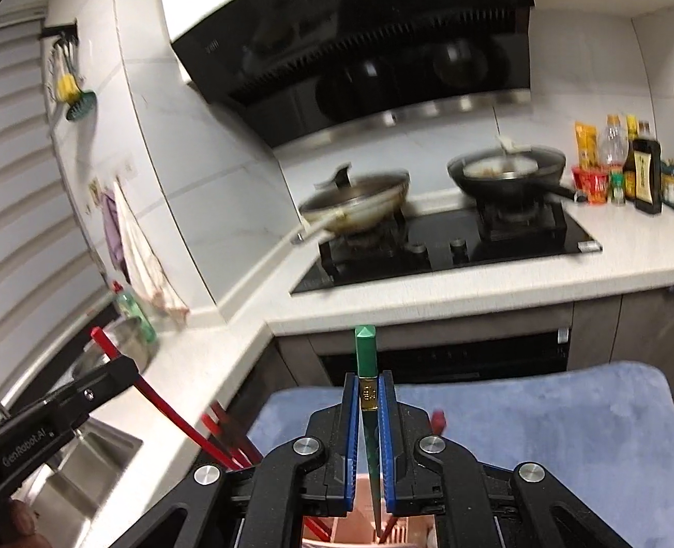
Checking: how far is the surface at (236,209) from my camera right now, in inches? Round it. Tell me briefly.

In this image, the depth of the surface at (236,209) is roughly 36 inches.

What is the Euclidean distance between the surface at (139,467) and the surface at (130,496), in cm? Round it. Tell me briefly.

The 3D distance between the surface at (139,467) and the surface at (130,496) comes to 6 centimetres.

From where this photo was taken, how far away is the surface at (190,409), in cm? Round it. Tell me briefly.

The depth of the surface at (190,409) is 52 centimetres.

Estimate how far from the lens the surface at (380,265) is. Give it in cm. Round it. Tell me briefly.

The surface at (380,265) lies at roughly 78 centimetres from the camera.

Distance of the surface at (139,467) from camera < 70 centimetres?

Yes

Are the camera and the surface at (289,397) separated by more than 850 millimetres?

No

